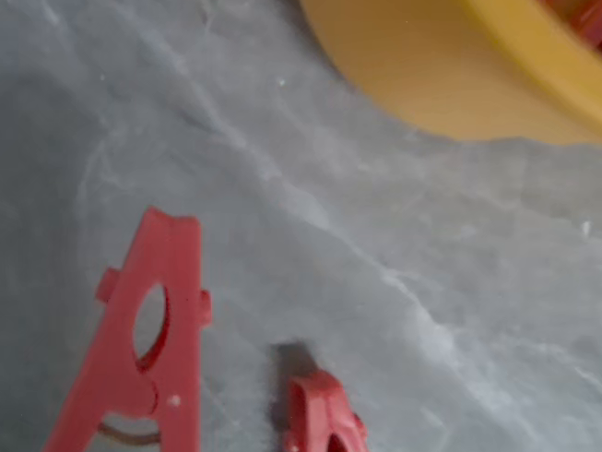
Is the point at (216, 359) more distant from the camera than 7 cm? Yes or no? Yes.
